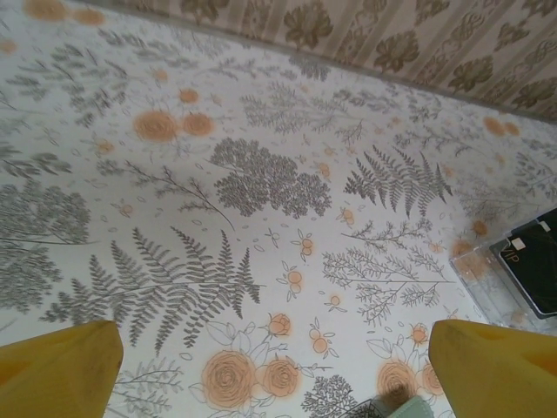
How far off is point (125, 236) from whoever took this picture, in cm?
Answer: 27.6 cm
Depth to point (263, 53), please. Measure in cm.
Answer: 43.2 cm
Not the pixel distance, the real one: how far is point (65, 255) from point (110, 263), in cm?
Answer: 3.2 cm
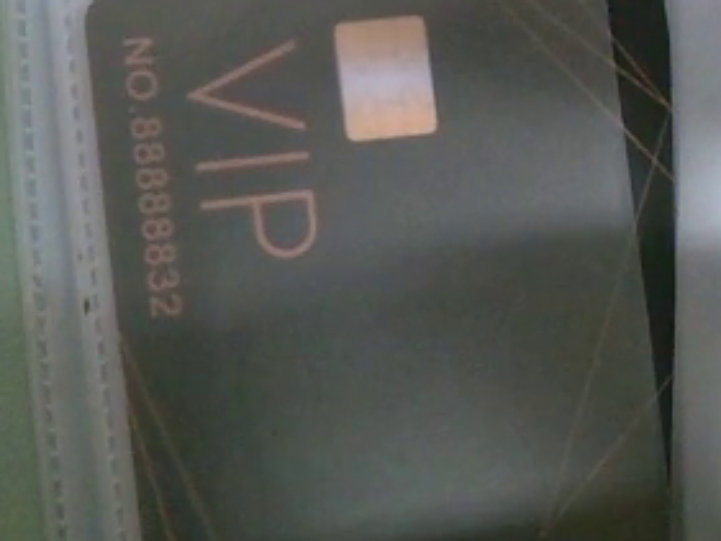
How far off is point (296, 65) from whoever took this picture, in cm?
Answer: 9.0 cm
Depth to point (147, 149), please. Measure in cm.
Answer: 8.9 cm
Not the pixel distance, the real one: how far is point (588, 21) from point (296, 65), in cm?
Answer: 2.8 cm
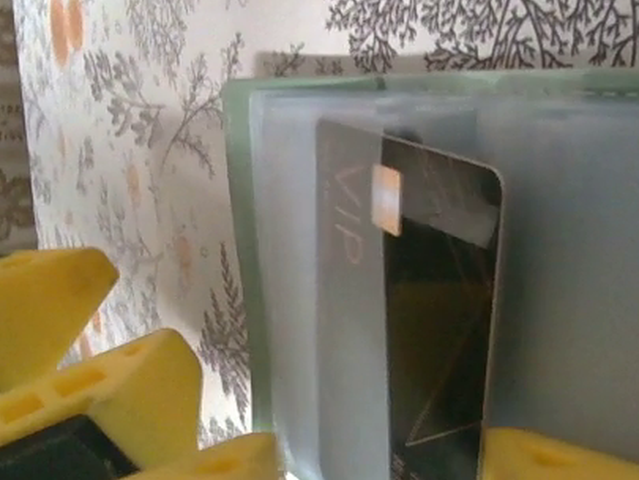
How far off is point (341, 318) from whoever took this picture, in cm?
Answer: 13.2 cm
Depth to point (175, 35), please. Measure in cm.
Answer: 20.7 cm
Not the pixel distance, the real one: how far is point (507, 79) from point (341, 318), in cm?
Answer: 6.2 cm
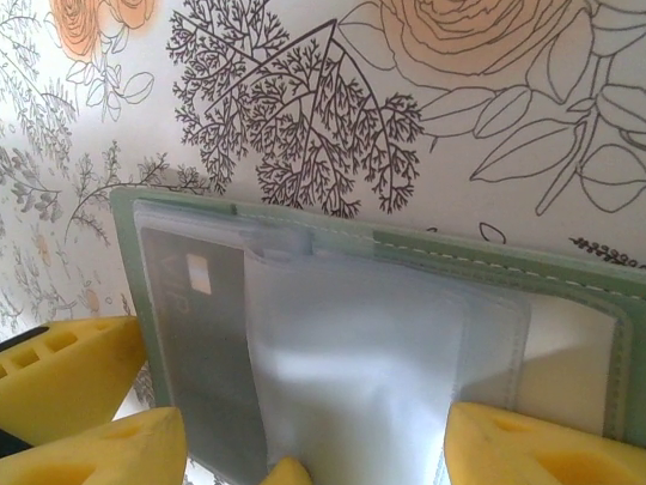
How far off is point (593, 56) from whoever took this picture, in cm?
Answer: 6.7 cm
Depth to point (74, 418), please. Measure in cm.
Answer: 16.4 cm
Not the pixel distance, the real one: how far is point (385, 191) from point (310, 29), in cm?
Answer: 3.8 cm
